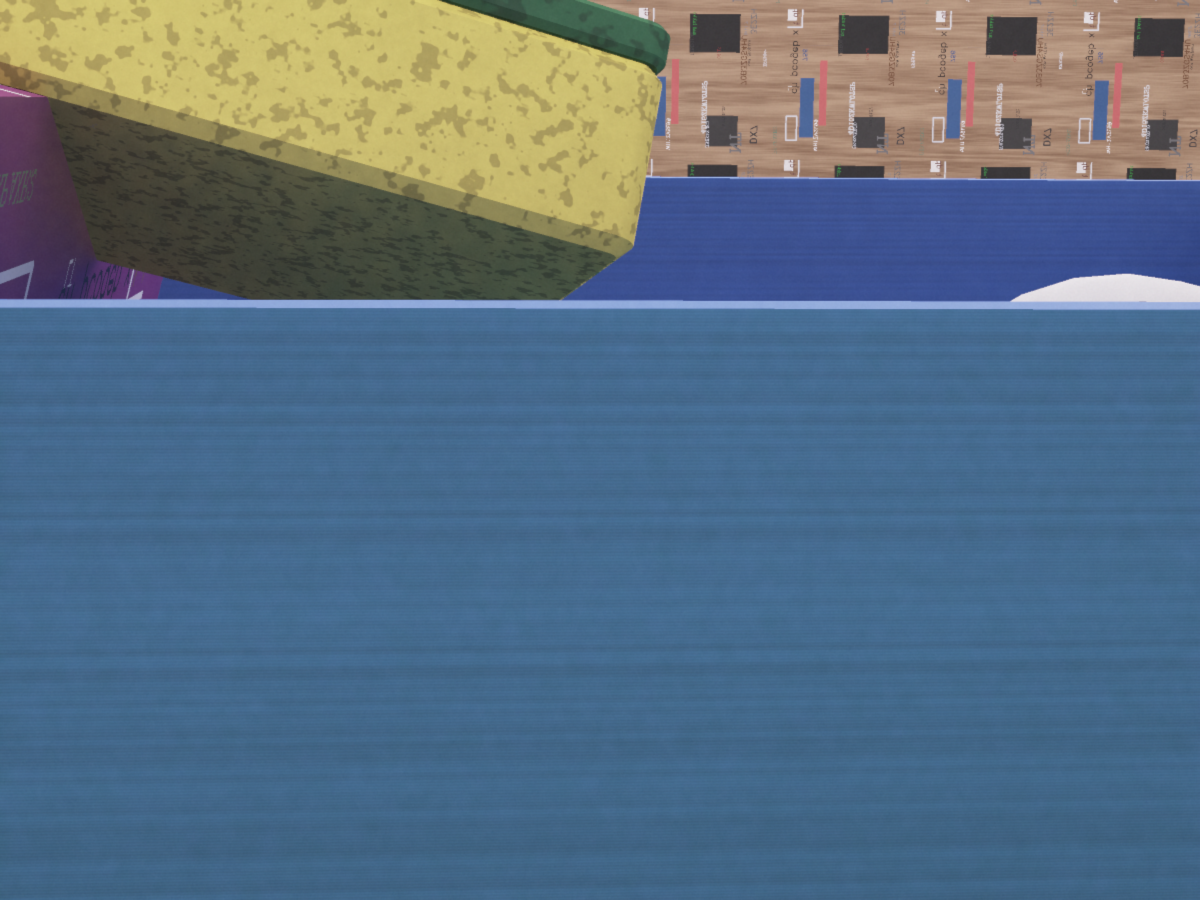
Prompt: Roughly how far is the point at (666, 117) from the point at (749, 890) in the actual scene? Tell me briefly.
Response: 3.725 m

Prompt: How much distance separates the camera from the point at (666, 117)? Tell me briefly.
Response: About 3.837 m.

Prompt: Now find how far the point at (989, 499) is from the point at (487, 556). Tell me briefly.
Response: About 0.043 m.

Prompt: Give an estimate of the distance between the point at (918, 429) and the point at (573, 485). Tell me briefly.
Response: The distance is about 0.030 m.

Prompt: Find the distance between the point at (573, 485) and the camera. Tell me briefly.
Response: Approximately 0.168 m.

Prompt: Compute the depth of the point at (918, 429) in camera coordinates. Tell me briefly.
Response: The camera is 0.169 m from the point at (918, 429).

